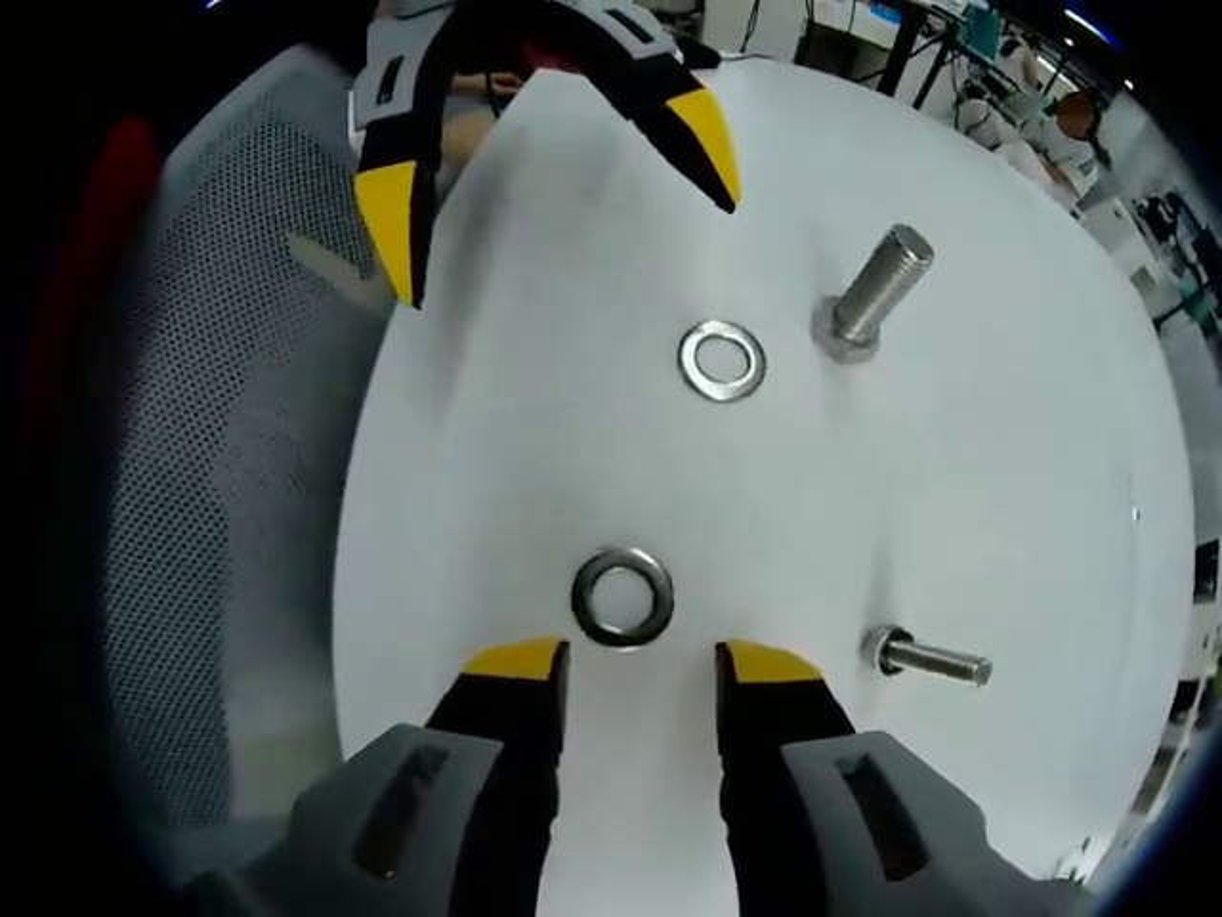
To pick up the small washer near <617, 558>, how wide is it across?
3.5 centimeters.
